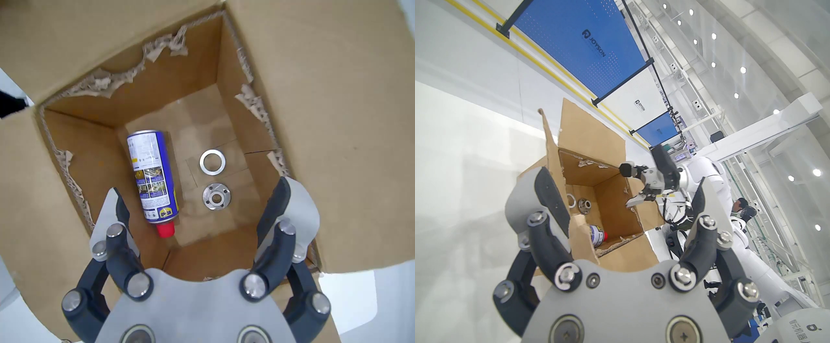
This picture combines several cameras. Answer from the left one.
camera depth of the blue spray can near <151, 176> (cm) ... 26.1
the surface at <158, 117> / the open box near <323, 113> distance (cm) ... 27.4
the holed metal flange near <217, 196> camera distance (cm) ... 32.2
